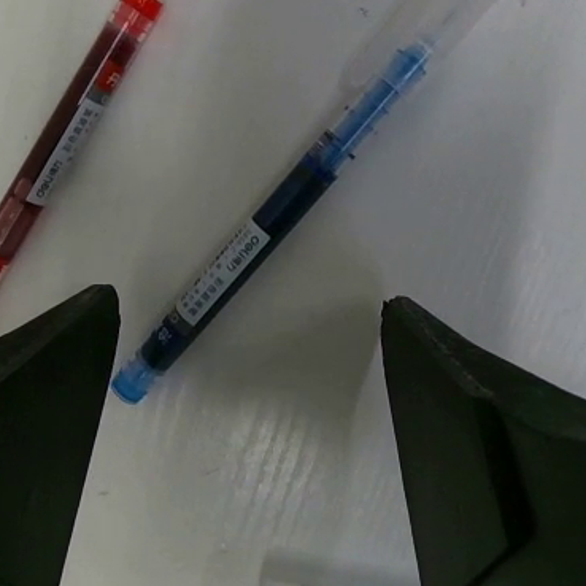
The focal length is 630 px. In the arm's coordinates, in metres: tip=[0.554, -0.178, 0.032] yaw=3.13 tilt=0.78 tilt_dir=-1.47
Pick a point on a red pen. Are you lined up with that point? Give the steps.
Red pen: pixel (100, 73)
Spot straight below the gripper: (252, 298)
Offset right in the picture ≈ -0.036 m
Offset up in the picture ≈ 0.056 m
Picture right, in the arm's axes = (cos(yaw), sin(yaw)) = (cos(3.13), sin(3.13)) = (-1.000, 0.012)
Picture up, in the arm's axes = (-sin(yaw), cos(yaw)) = (-0.012, -1.000)
Move = offset right · picture right + offset up · picture up = -0.036 · (-1.000, 0.012) + 0.056 · (-0.012, -1.000) = (0.035, -0.056) m
Target = tip + move = (0.554, -0.178) + (0.035, -0.056) = (0.589, -0.234) m
Distance to move = √(0.035² + (-0.056)²) = 0.066 m
Lined up (within 0.02 m)? 0.066 ≥ 0.02, so no
